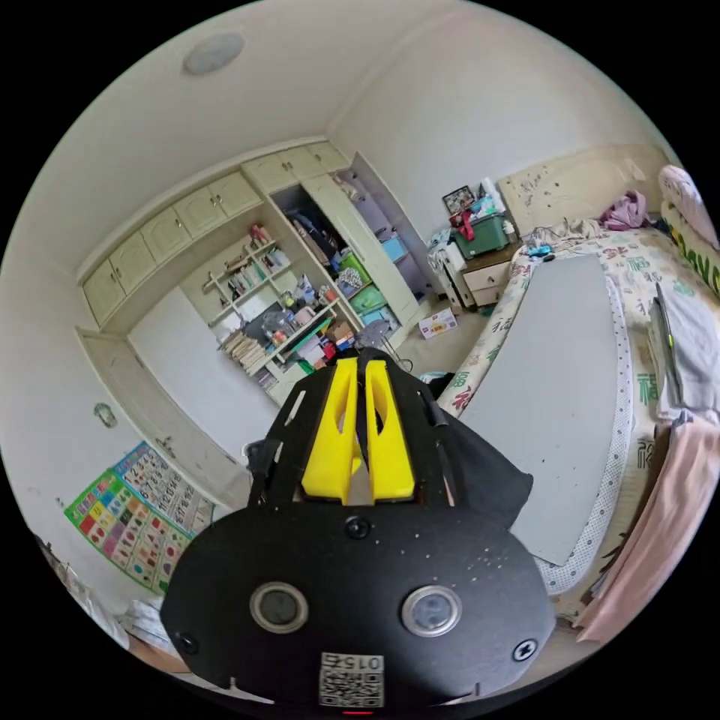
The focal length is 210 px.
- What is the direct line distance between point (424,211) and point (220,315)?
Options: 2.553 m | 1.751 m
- 2.553 m
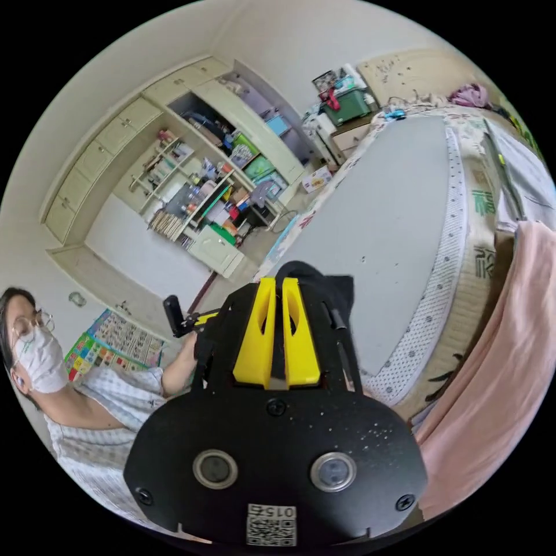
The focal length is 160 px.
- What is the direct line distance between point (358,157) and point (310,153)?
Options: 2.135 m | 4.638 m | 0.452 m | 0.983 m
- 2.135 m
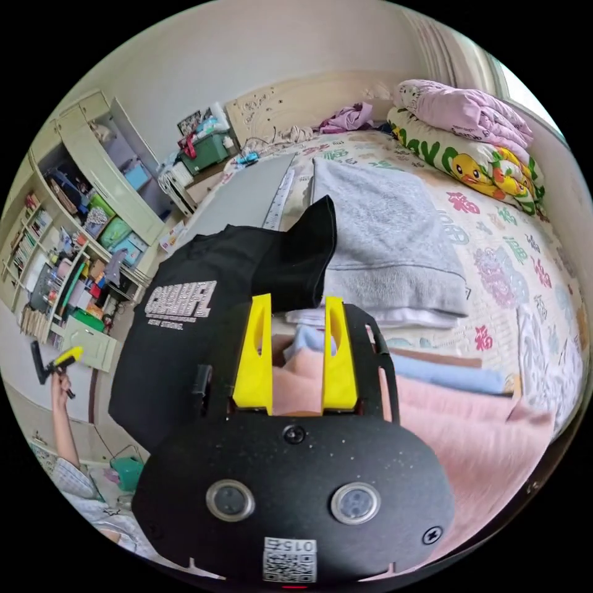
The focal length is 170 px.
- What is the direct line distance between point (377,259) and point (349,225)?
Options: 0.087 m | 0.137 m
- 0.087 m
